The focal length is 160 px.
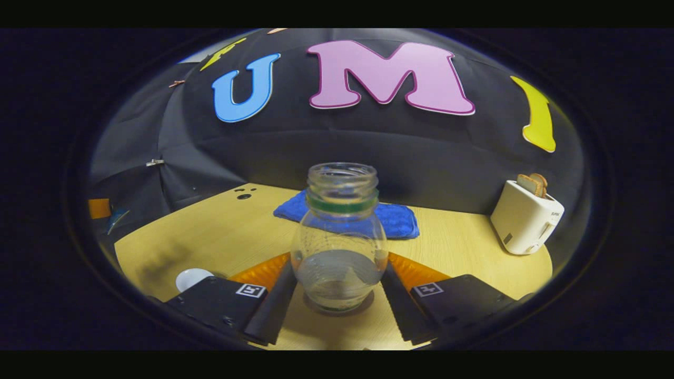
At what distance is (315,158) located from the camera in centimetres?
42.7

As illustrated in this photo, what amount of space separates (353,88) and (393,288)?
0.402 meters

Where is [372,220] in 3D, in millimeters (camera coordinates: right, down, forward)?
(22, 13, 97)

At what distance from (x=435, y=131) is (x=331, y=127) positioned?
0.249 metres

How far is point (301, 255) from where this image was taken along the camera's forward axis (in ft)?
0.324

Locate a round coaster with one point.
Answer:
(364, 306)

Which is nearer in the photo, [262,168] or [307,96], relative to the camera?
[307,96]

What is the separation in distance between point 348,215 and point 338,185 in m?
0.019

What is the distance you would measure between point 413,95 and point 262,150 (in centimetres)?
47.9

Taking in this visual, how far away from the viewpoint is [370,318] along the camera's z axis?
0.427 ft

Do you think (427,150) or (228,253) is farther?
(427,150)

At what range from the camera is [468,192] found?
316mm

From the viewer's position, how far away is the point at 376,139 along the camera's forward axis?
0.335 m

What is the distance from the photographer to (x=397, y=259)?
0.122m

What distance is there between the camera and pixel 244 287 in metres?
0.069

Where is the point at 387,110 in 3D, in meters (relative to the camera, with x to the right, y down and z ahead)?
(0.110, -0.230, 0.279)

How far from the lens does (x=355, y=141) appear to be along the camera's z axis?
1.174 ft
